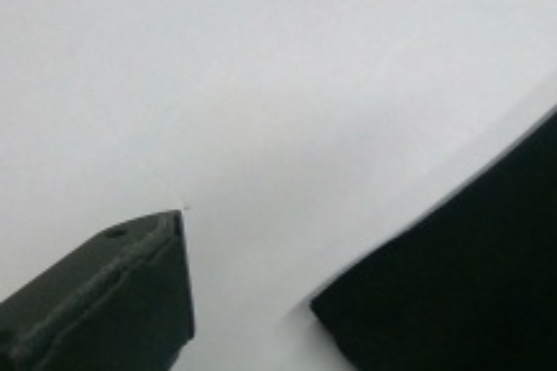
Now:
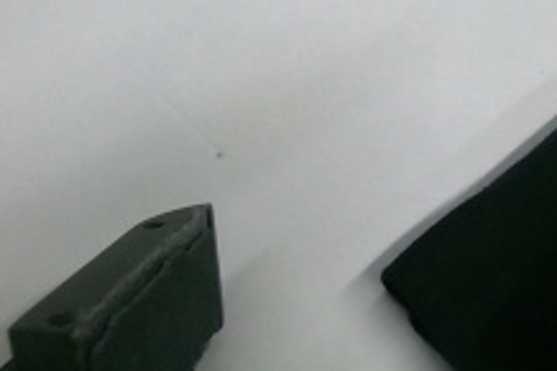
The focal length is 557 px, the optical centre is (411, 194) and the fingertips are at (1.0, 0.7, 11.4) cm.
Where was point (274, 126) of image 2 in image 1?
[234, 183]
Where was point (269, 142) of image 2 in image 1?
[229, 196]
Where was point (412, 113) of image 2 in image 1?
[352, 170]
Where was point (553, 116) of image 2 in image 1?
[476, 170]
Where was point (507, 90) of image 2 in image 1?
[437, 148]
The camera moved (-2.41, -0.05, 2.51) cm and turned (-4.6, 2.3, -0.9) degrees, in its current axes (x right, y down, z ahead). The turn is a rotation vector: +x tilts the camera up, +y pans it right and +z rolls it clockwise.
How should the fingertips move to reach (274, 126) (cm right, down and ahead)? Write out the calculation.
Match in image 1: (234, 183)
Lens distortion: small
With the camera's turn undone = (234, 183) rotated by (4.6, -2.3, 0.9) degrees = (209, 135)
Disparity in x = 209 − 274 = -65 px
Pixels from centre = 209 − 411 = -202 px
Depth = (focal length × move right − pixels from centre × move ahead) / disparity = (557 × (-2.41) − (-202) × 2.51) / (-65) = (-1342.37 − (-507.02)) / (-65) = -835.35 / (-65) = 12.9 cm
Right of the camera = (x − centre x) × depth / focal length = (274 − 411) × 12.9 / 557 = -3.2 cm
Down from the camera = (y − centre y) × depth / focal length = (126 − 194) × 12.9 / 557 = -1.6 cm
From the fingertips = (right, down, depth) − fingertips = (-3.2, -1.6, 12.9) − (1.0, 0.7, 11.4) = (-4.2, -2.3, 1.5) cm
Would the fingertips close on that exact spot? no
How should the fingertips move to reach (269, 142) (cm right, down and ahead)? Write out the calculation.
Match in image 1: (229, 196)
Lens distortion: small
With the camera's turn undone = (229, 196) rotated by (4.6, -2.3, 0.9) degrees = (204, 148)
Disparity in x = 204 − 269 = -65 px
Pixels from centre = 204 − 411 = -207 px
Depth = (focal length × move right − pixels from centre × move ahead) / disparity = (557 × (-2.41) − (-207) × 2.51) / (-65) = (-1342.37 − (-519.57)) / (-65) = -822.8 / (-65) = 12.7 cm
Right of the camera = (x − centre x) × depth / focal length = (269 − 411) × 12.7 / 557 = -3.2 cm
Down from the camera = (y − centre y) × depth / focal length = (142 − 194) × 12.7 / 557 = -1.2 cm
From the fingertips = (right, down, depth) − fingertips = (-3.2, -1.2, 12.7) − (1.0, 0.7, 11.4) = (-4.2, -1.9, 1.3) cm
Would the fingertips close on that exact spot? no
